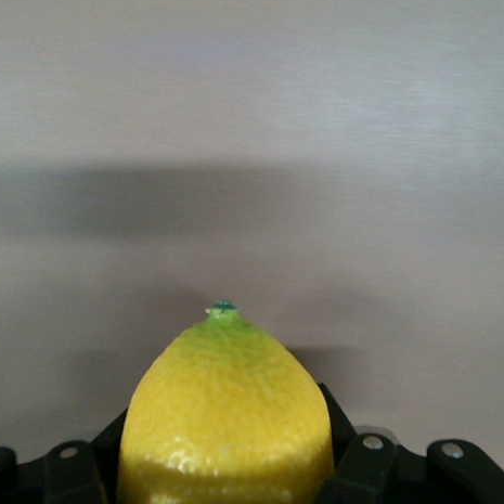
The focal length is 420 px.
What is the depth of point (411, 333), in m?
0.184
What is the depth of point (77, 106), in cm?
16.9
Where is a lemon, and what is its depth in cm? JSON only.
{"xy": [227, 422], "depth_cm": 9.6}
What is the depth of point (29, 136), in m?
0.172
